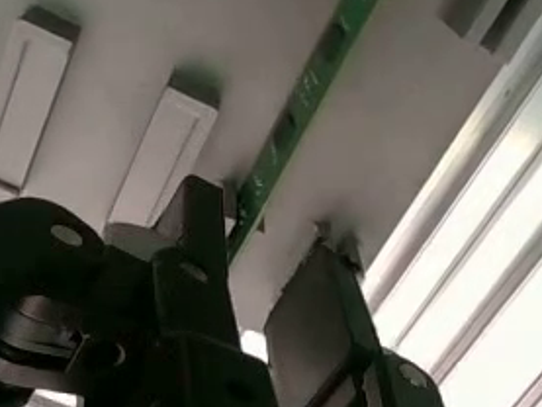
Compute the depth of the surface at <429, 73> in camera coordinates. Measure in centimetres. -> 24.7
Estimate the distance from the camera to the surface at <69, 122>. Measure in centimetres. -> 24.9
Could you figure out which of the surface at <419, 398> and the surface at <177, 212> is farther away? -> surface at <177, 212>
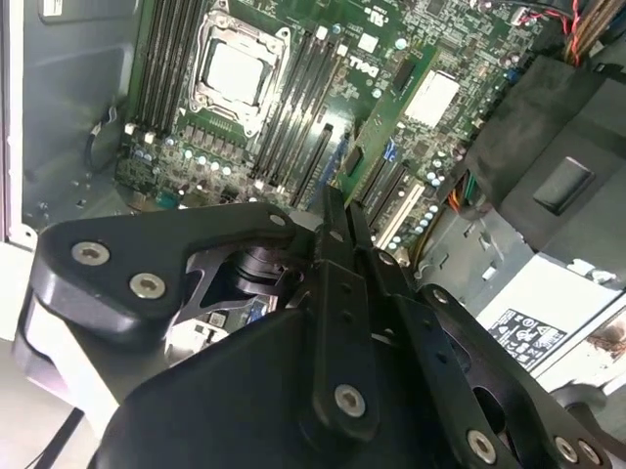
Compute the depth of the surface at <333, 257> in camera coordinates. Measure in centimetres. -> 11.2
Estimate the distance from the camera to the surface at <63, 446>. Measure in centimetres. -> 137.3
Could you figure out which of the surface at <279, 45> and the surface at <49, 283> is farther away? -> surface at <279, 45>
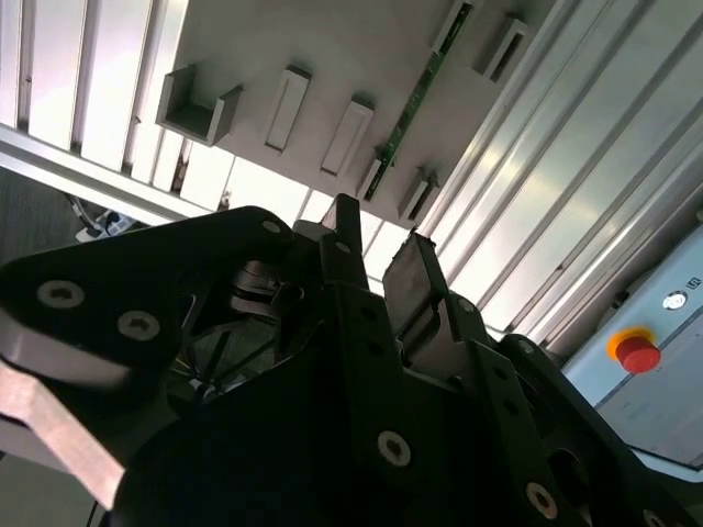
Compute the depth of the surface at <480, 134> in camera coordinates. Measure in centimetres. -> 31.4
Estimate the distance from the camera to the surface at <78, 93>. Measure in centimetres. -> 31.4
Could you figure out which of the surface at <322, 290> and the surface at <554, 174> is farther away? -> surface at <554, 174>
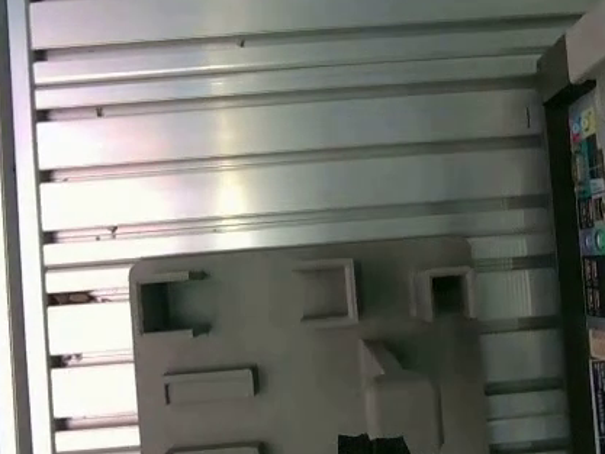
Compute the depth of the surface at <534, 367> in camera coordinates. Measure in centimetres. -> 35.9
Estimate the distance from the camera to the surface at <166, 227>. Measure in centimetres. -> 37.7
